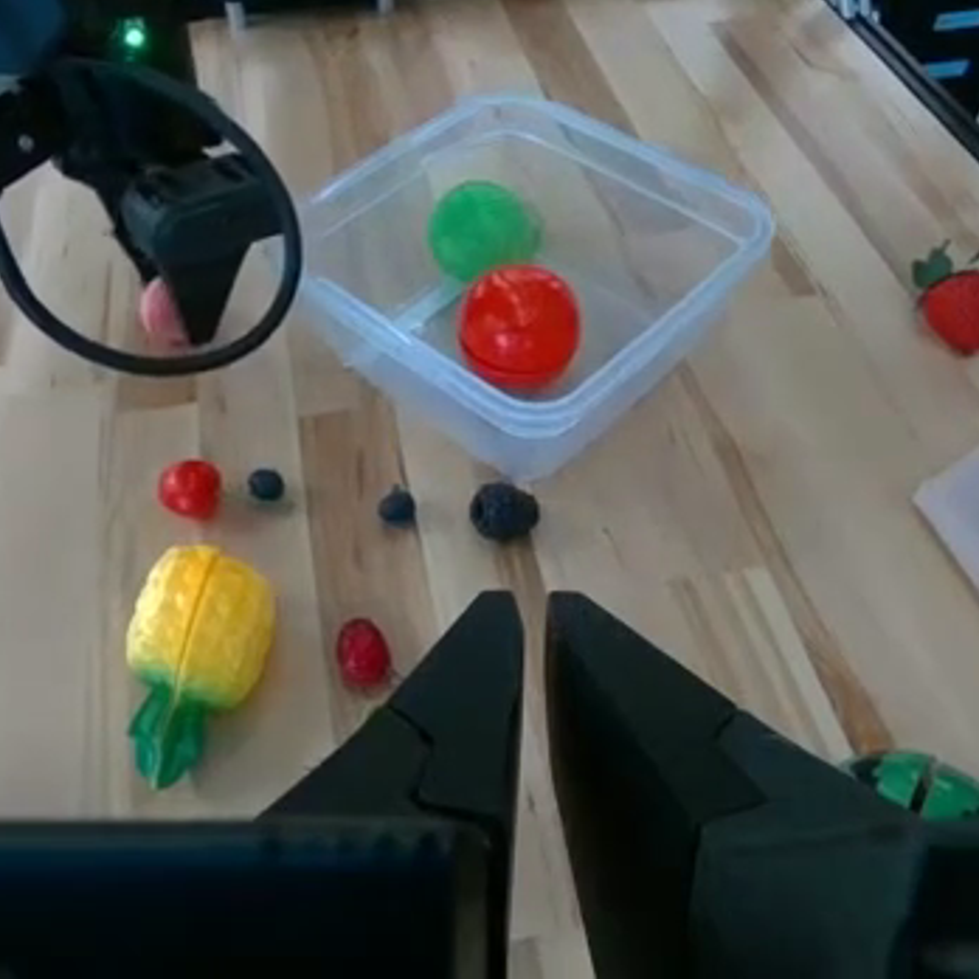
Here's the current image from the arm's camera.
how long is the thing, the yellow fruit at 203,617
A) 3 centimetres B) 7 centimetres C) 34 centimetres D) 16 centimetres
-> B)
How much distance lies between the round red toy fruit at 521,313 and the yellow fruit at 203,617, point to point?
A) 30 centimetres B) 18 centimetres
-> B)
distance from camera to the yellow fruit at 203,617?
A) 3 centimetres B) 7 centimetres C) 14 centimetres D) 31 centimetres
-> D)
